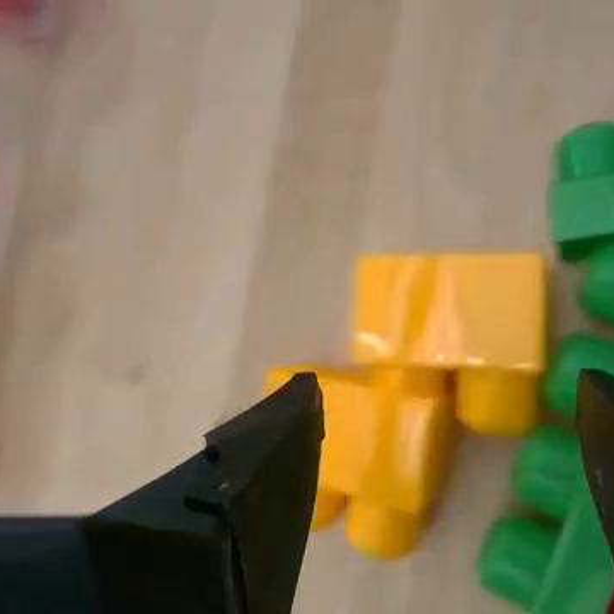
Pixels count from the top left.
**Sliding the yellow block at column 449, row 309 straight sideways out of the frame, which way is the longer trip, left or right?**
left

**Assuming grippers parked at each side edge of the image and the closer one picks things up, will the right gripper pick up the yellow block at column 449, row 309?**
yes

